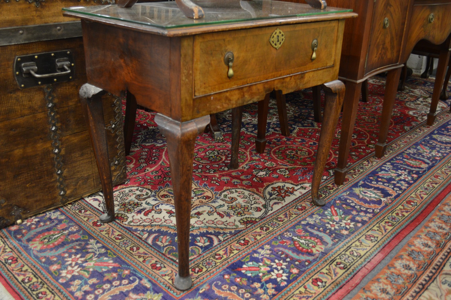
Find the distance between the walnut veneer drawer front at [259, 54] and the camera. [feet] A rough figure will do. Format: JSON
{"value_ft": 6}
